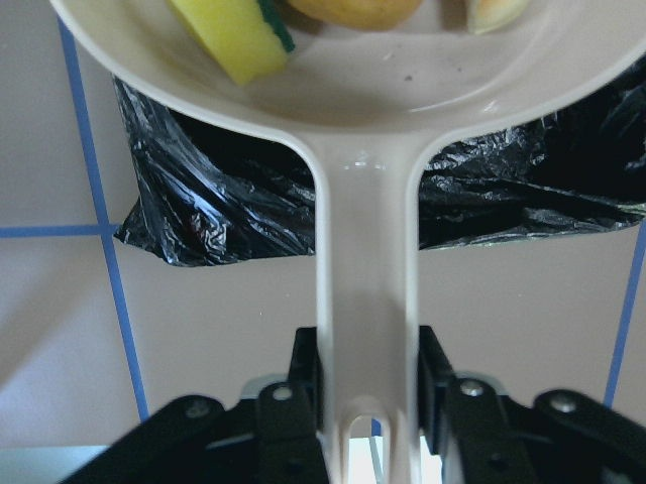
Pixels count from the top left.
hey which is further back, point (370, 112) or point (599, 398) point (599, 398)
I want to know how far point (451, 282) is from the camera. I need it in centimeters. 43.3 cm
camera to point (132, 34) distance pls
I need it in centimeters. 16.0 cm
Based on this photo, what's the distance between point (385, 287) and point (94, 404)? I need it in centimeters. 44.5 cm
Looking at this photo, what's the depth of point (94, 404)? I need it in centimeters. 47.4 cm
